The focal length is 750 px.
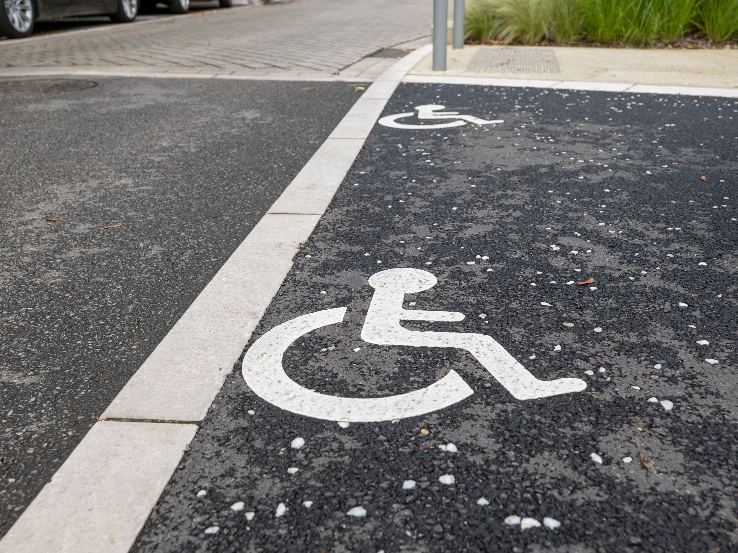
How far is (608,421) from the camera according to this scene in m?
2.00

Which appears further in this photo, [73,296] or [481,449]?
[73,296]

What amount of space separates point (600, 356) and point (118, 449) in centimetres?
145

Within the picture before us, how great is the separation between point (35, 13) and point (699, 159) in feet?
31.8

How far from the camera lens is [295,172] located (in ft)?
14.5

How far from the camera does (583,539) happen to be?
1599mm

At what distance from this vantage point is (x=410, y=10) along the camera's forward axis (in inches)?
637

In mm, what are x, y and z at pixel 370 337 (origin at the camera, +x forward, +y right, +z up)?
(2487, 6, -203)

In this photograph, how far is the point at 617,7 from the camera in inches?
365

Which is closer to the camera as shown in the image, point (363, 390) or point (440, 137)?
point (363, 390)

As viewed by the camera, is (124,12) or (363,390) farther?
(124,12)

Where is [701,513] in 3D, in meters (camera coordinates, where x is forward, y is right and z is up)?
(1.66, 0.76, -0.54)

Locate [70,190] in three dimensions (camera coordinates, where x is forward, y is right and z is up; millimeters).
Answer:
(4171, -1627, 470)

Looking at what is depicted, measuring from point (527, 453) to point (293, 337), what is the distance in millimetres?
934

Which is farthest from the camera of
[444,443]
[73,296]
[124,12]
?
[124,12]

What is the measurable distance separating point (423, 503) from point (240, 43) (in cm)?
951

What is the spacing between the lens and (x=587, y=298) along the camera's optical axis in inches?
108

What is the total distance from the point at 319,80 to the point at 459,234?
14.5 feet

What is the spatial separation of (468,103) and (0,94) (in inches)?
161

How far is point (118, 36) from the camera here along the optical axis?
36.9ft

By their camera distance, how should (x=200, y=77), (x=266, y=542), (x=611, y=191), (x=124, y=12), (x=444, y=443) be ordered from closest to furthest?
(x=266, y=542), (x=444, y=443), (x=611, y=191), (x=200, y=77), (x=124, y=12)

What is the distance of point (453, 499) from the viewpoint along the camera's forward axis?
68.2 inches

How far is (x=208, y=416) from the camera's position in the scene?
2084 mm
